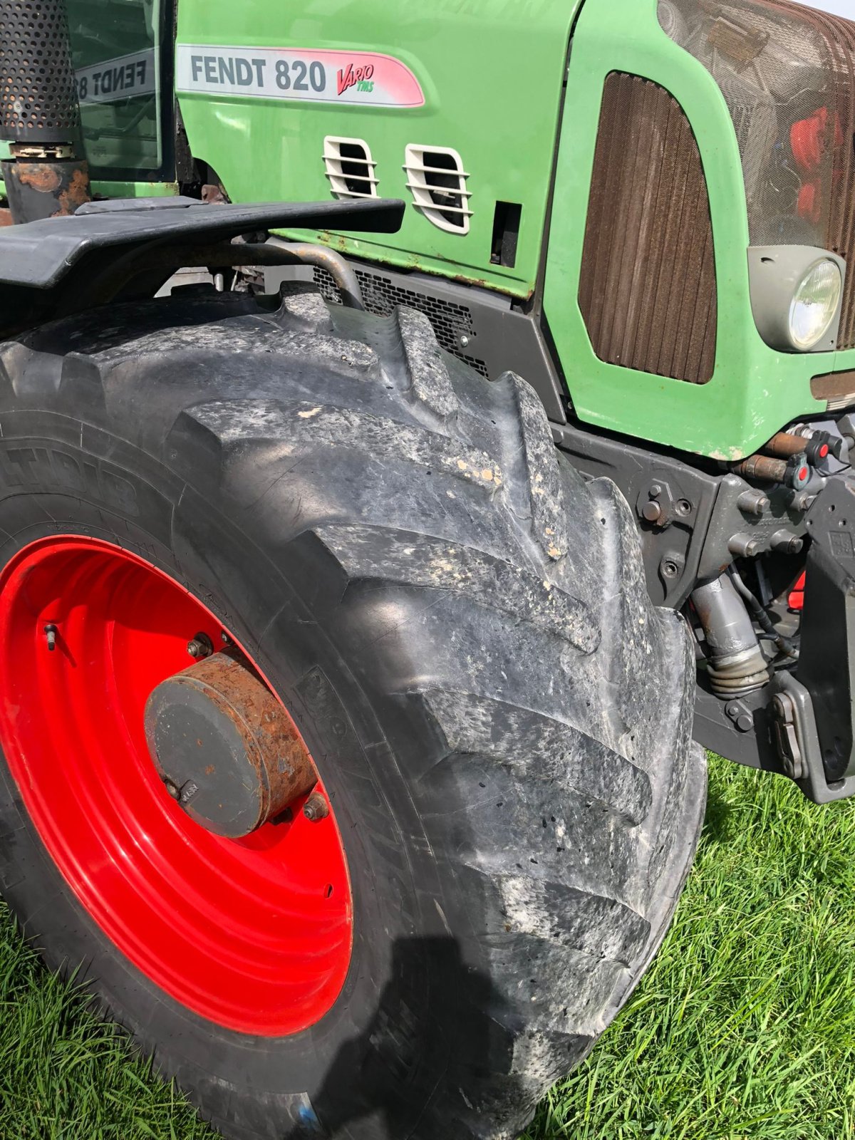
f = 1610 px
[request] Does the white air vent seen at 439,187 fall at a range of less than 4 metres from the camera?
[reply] Yes
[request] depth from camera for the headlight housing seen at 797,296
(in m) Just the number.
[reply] 2.631
